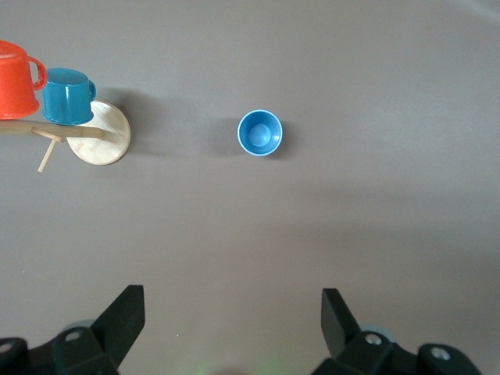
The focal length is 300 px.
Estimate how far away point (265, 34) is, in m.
0.596
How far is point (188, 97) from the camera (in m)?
0.615
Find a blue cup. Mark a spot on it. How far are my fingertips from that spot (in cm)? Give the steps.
Where the fingertips would meet: at (233, 305), depth ≈ 16.4 cm
Blue cup: at (68, 90), depth ≈ 46.7 cm
Forward = object depth − fingertip depth = 46.7 − 16.4 = 30.3 cm
Right of the fingertips ≈ -27.6 cm
Down from the fingertips ≈ -21.9 cm
Straight-line distance = √(forward² + right² + down²) = √(30.3² + (-27.6)² + (-21.9)²) = 46.5 cm
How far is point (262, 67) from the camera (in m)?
0.606
